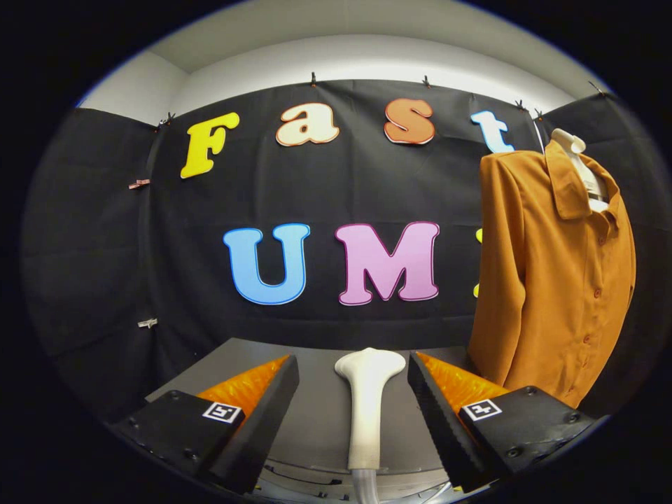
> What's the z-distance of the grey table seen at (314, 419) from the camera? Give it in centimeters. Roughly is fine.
25 cm, roughly.
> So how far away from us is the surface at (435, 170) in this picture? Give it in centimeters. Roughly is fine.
I'd say 73 cm.
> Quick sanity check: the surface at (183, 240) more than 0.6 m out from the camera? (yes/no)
yes
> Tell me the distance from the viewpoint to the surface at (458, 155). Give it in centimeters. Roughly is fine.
It's roughly 72 cm from the lens.
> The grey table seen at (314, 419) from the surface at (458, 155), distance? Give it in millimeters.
Just about 984 mm.
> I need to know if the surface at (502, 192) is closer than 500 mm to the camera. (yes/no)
yes
